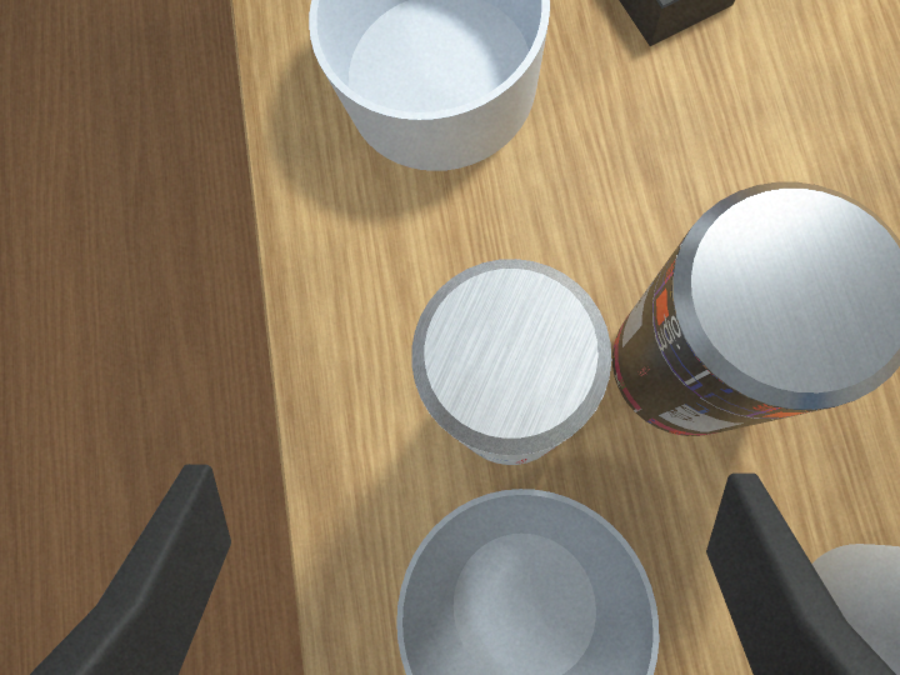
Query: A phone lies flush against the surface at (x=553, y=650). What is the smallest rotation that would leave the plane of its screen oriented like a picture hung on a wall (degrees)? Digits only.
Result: 90
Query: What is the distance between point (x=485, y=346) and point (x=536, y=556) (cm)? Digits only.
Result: 14.6
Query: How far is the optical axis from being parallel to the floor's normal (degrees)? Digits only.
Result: 13
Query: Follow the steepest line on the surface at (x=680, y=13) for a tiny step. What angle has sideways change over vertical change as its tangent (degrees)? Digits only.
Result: 0
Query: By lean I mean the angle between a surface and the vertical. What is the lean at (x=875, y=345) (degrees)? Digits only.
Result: 90
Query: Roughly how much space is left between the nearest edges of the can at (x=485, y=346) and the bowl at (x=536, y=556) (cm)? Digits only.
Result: 1.0
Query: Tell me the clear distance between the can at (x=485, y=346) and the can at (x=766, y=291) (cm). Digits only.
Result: 2.2
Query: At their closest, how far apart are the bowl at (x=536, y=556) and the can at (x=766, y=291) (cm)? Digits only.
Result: 4.6
